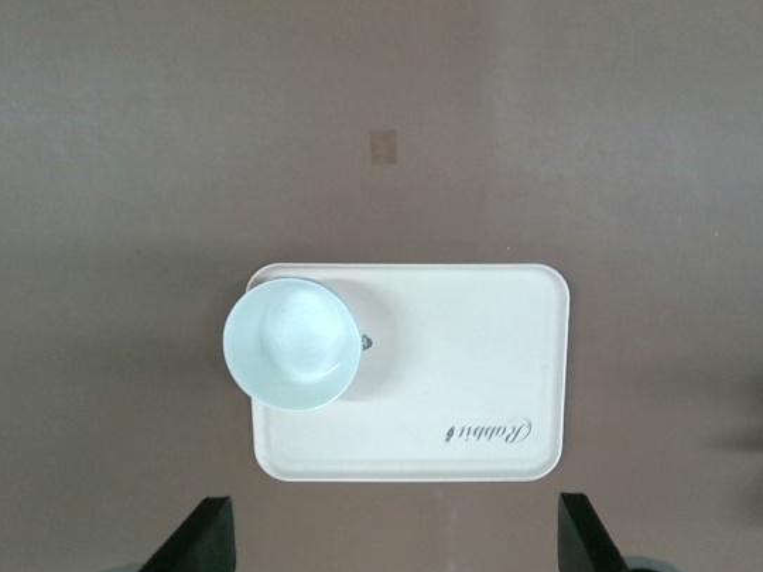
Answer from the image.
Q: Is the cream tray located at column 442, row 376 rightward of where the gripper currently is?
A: yes
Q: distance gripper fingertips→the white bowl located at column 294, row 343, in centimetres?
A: 37
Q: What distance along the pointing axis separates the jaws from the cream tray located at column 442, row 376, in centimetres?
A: 37
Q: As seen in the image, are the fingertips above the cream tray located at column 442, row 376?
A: no
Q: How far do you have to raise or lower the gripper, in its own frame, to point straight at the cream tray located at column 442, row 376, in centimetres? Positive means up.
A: -5
